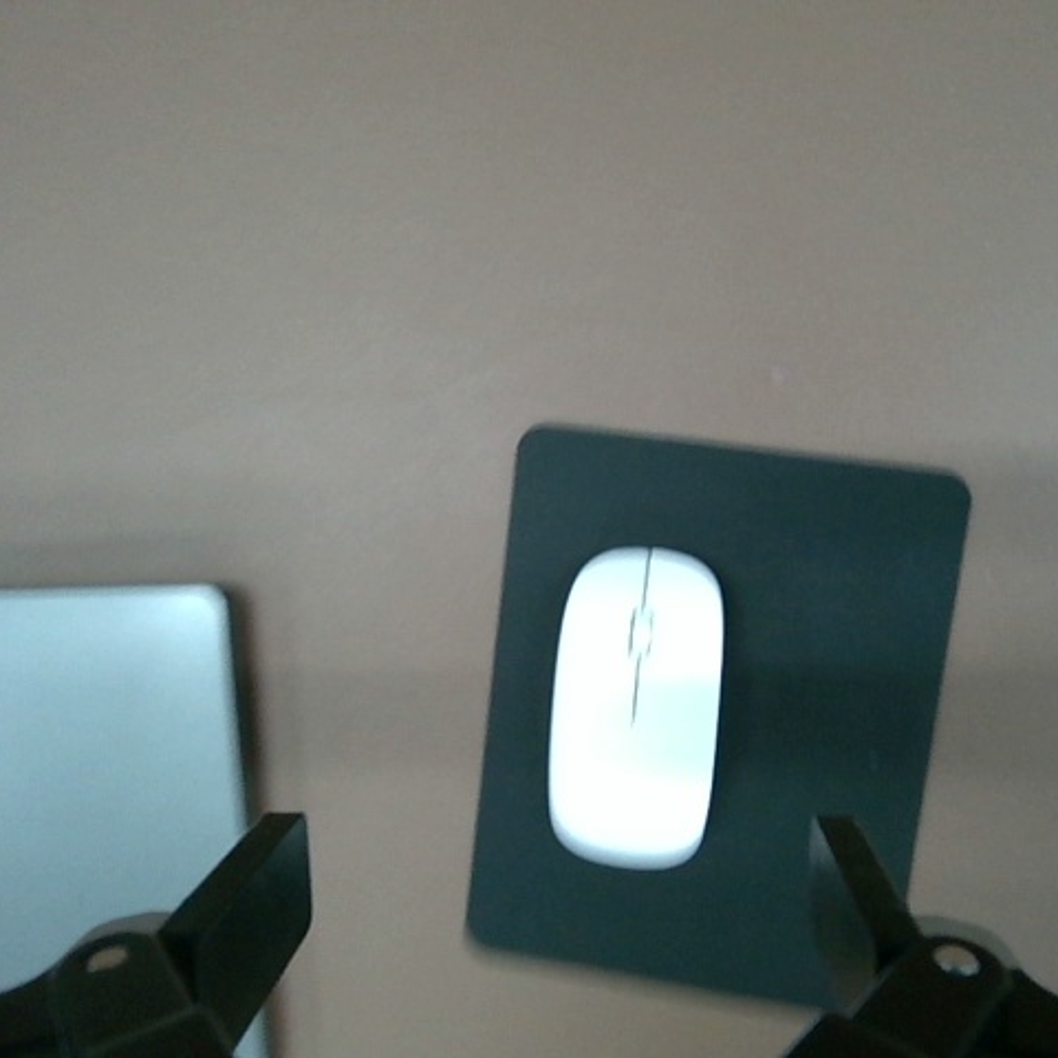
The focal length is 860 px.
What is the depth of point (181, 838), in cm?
33.2
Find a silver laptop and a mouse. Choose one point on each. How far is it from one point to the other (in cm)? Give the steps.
Silver laptop: pixel (73, 776), depth ~ 33.6 cm
Mouse: pixel (633, 728), depth ~ 29.7 cm
Offset in the image plane ~ 22.3 cm
Depth offset = 33.6 - 29.7 = 3.9 cm
Distance = sqrt(offset in the image plane**2 + depth offset**2) = sqrt(22.3**2 + 3.9**2) = 22.6 cm
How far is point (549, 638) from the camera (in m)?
0.321
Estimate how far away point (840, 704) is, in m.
0.311
